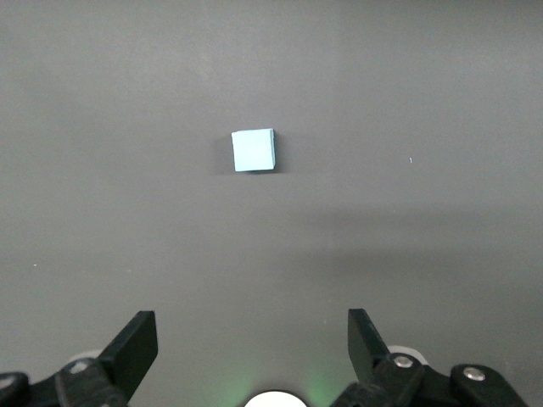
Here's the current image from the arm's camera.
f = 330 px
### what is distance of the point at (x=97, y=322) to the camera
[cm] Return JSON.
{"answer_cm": 65.6}

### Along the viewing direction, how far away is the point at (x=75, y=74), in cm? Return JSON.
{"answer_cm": 54.0}

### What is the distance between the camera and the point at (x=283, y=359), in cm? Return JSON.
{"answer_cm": 65.5}

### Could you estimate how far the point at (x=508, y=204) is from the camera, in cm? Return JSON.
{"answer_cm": 55.7}

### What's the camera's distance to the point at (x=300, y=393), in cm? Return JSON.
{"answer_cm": 67.3}

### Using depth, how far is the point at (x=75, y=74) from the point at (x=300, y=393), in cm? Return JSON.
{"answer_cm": 72.7}

